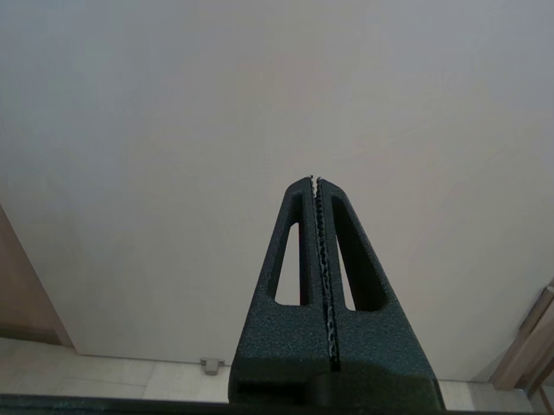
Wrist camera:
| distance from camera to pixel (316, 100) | 19 in. |
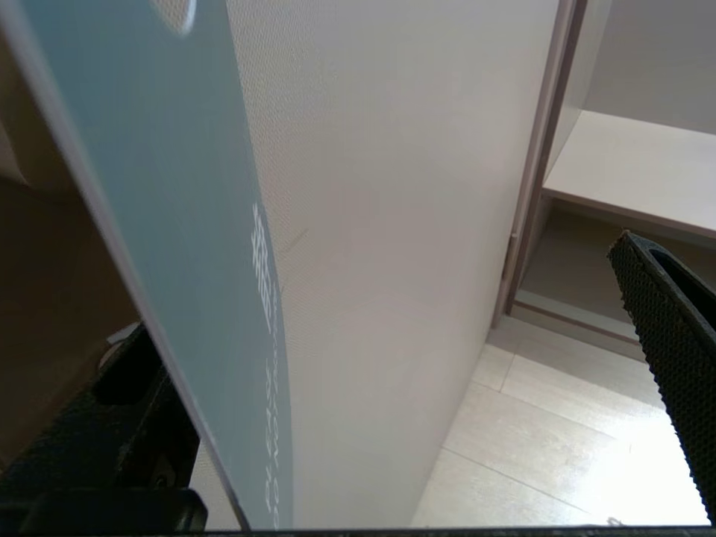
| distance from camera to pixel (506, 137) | 27 in. |
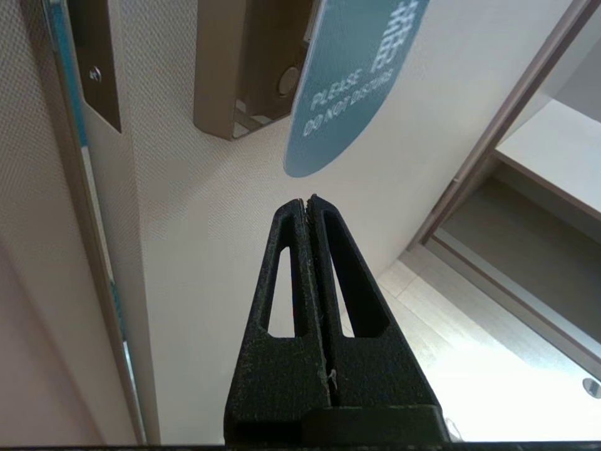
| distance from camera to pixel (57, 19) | 6 in. |
